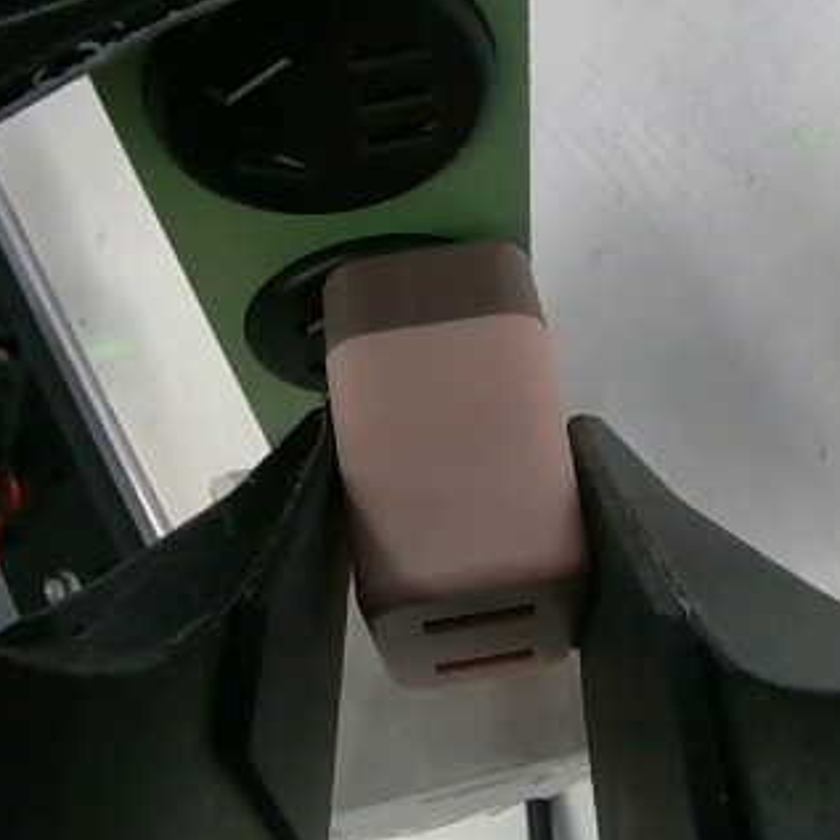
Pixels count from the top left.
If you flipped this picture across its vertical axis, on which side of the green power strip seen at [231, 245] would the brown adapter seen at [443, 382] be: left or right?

left

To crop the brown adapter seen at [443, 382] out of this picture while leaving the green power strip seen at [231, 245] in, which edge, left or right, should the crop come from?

right

